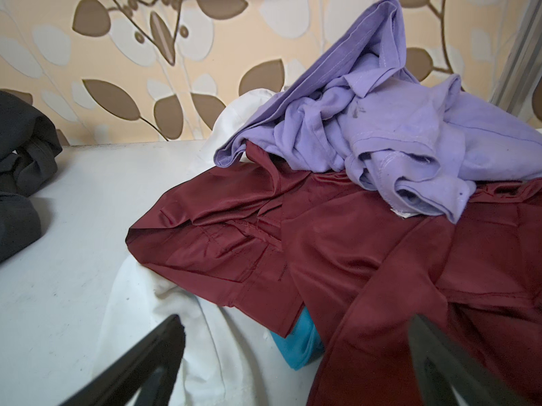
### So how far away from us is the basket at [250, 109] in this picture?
Not in the image.

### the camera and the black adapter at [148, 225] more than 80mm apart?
Not in the image.

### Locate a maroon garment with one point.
[369, 253]

